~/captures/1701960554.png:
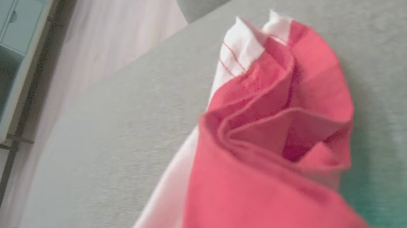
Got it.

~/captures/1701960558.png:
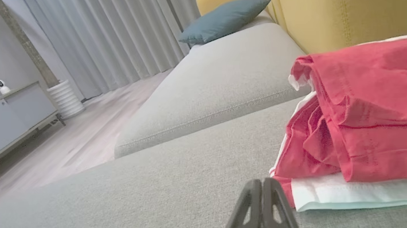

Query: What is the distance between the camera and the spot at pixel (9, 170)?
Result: 2.488 m
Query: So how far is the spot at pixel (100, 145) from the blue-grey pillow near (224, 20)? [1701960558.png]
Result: 1.159 m
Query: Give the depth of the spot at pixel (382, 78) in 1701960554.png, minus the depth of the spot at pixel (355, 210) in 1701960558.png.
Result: -0.078 m
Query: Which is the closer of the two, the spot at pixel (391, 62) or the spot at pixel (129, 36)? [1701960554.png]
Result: the spot at pixel (391, 62)
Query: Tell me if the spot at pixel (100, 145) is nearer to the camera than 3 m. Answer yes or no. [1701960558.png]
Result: yes
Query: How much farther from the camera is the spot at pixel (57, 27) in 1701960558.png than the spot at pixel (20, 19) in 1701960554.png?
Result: 1.999 m
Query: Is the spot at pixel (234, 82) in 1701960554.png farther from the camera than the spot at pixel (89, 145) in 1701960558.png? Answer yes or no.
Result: no
